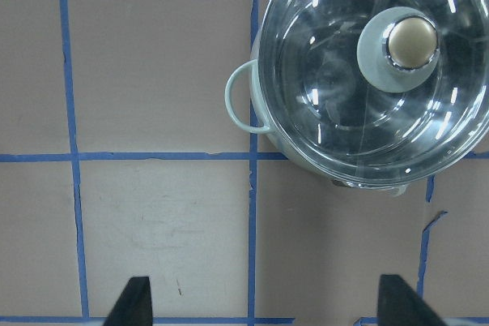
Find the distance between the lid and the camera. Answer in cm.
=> 44.1 cm.
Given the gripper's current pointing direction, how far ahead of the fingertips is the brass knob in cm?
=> 16.6 cm.
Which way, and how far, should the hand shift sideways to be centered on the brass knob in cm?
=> 12.1 cm to the right.
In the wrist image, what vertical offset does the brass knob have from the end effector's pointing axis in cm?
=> 12.7 cm up.
